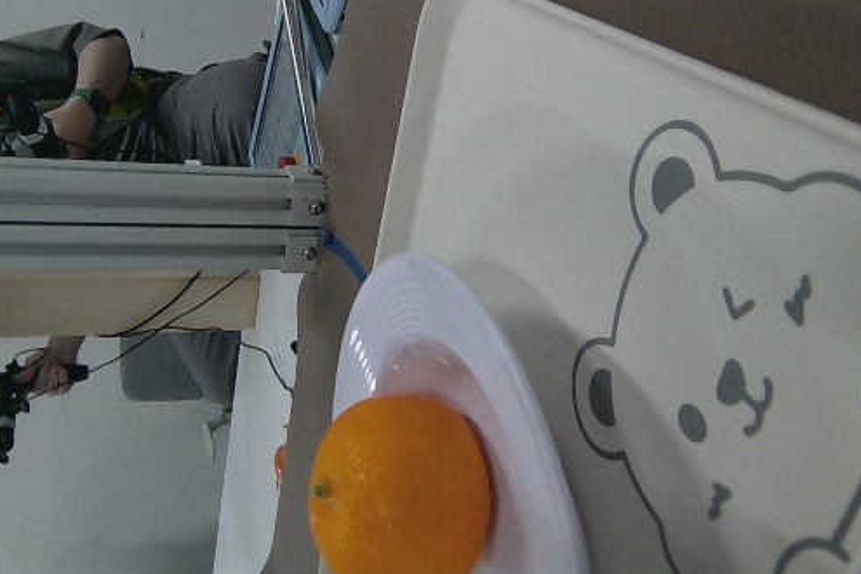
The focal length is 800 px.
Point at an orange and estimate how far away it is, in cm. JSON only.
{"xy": [399, 482], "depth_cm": 25.8}
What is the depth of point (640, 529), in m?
0.223
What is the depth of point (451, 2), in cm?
34.4
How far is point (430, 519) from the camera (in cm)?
25.6
